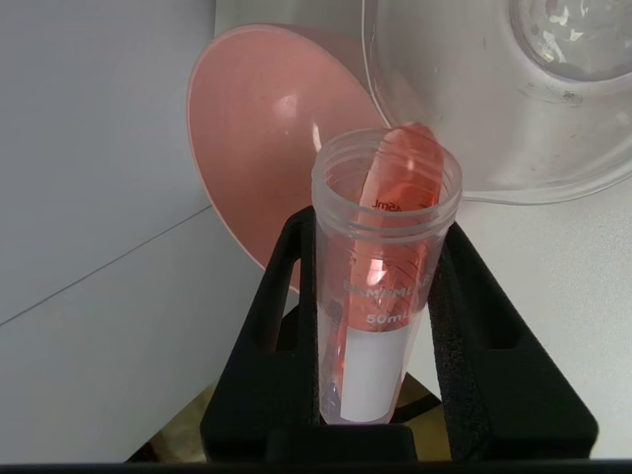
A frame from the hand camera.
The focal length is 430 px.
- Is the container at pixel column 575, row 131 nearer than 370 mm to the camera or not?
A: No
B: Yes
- B
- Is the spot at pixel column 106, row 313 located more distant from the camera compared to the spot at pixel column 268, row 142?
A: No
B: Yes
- B
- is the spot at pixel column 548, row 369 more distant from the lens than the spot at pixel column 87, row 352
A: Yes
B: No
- B
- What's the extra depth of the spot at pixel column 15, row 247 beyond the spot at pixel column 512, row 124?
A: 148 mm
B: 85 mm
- B
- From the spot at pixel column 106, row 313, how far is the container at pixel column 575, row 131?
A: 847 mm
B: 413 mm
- B
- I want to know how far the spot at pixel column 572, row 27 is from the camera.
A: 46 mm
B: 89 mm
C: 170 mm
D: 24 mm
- C
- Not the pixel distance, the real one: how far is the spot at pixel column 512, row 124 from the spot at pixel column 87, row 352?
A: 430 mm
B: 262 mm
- A
